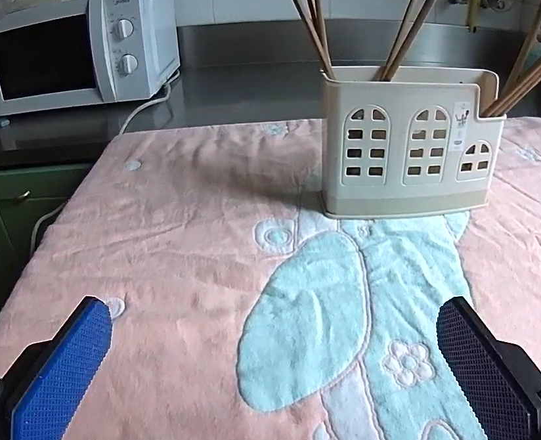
dist pixel x=144, y=150 to pixel x=447, y=296?
A. 12.7 inches
B. 18.0 inches

B

At what distance from the camera does pixel x=63, y=264 appear?
A. 25.5 inches
B. 14.3 inches
C. 8.0 inches

B

Estimate the distance from the camera to pixel x=520, y=263.
A. 23.8 inches
B. 13.1 inches

B

